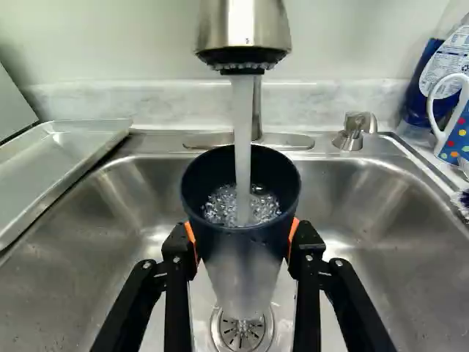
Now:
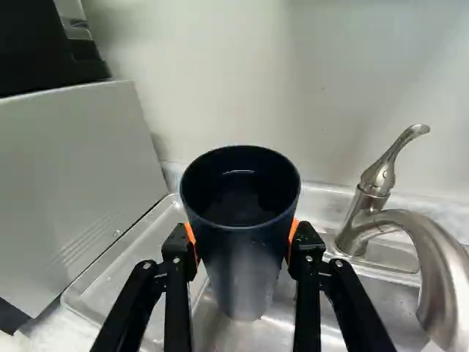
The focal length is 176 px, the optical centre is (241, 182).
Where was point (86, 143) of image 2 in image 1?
out of view
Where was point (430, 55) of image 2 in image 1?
out of view
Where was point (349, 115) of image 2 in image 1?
out of view
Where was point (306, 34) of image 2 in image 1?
out of view
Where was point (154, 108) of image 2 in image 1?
out of view
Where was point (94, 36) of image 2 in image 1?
out of view
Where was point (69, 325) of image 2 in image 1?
out of view
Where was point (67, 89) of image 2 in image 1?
out of view
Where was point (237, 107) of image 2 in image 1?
out of view
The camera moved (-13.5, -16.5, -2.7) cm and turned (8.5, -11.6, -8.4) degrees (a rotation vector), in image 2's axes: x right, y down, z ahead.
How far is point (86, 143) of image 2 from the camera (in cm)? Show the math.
Same point in image 1: out of view, so can't triangulate
Depth ≈ 29.6 cm
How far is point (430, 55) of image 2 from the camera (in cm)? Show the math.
Same point in image 1: out of view, so can't triangulate
Depth ≈ 26.1 cm
